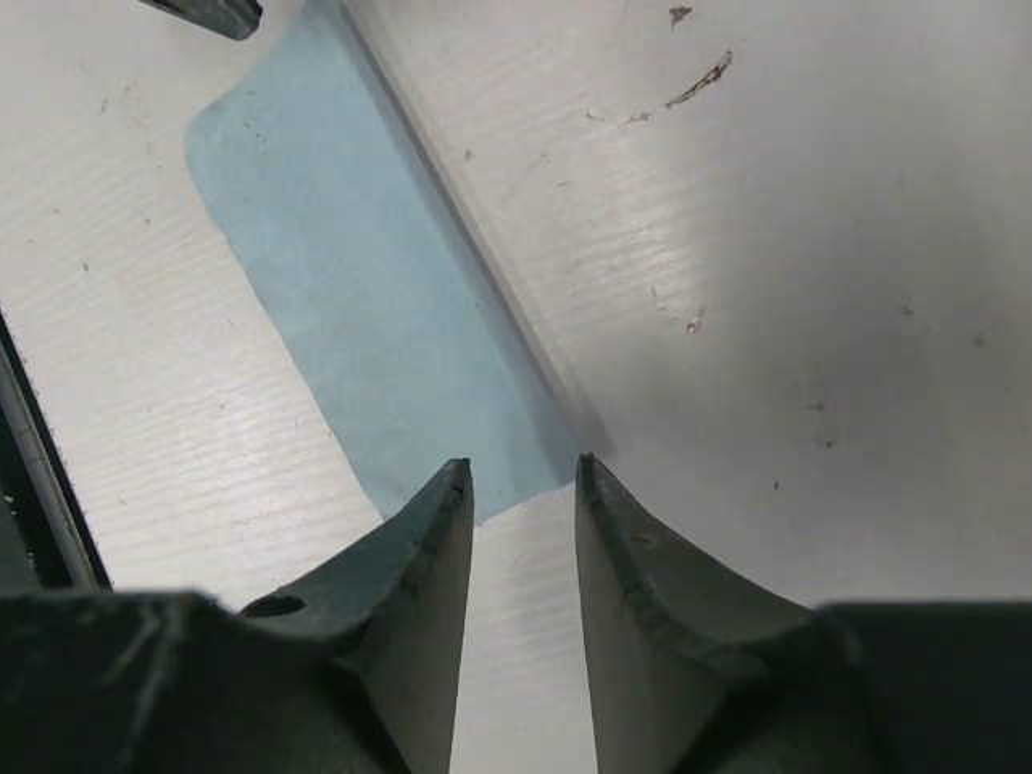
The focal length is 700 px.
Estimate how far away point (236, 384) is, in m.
0.211
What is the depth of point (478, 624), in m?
0.202
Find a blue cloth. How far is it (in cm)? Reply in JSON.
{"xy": [324, 205], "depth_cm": 19.1}
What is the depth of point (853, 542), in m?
0.169
